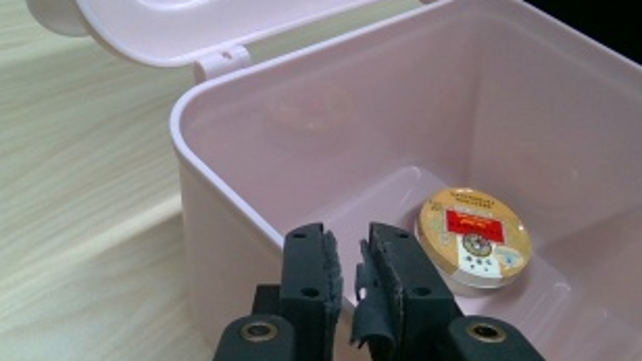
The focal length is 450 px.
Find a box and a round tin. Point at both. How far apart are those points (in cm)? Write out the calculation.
Box: pixel (459, 97), depth ~ 28.1 cm
Round tin: pixel (472, 234), depth ~ 27.0 cm
Offset across the image ~ 8.6 cm
Depth offset = 28.1 - 27.0 = 1.1 cm
Straight-line distance = sqrt(offset across the image**2 + depth offset**2) = sqrt(8.6**2 + 1.1**2) = 8.7 cm
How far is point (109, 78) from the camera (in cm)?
34.2
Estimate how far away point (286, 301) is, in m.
0.078
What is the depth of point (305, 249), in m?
0.094
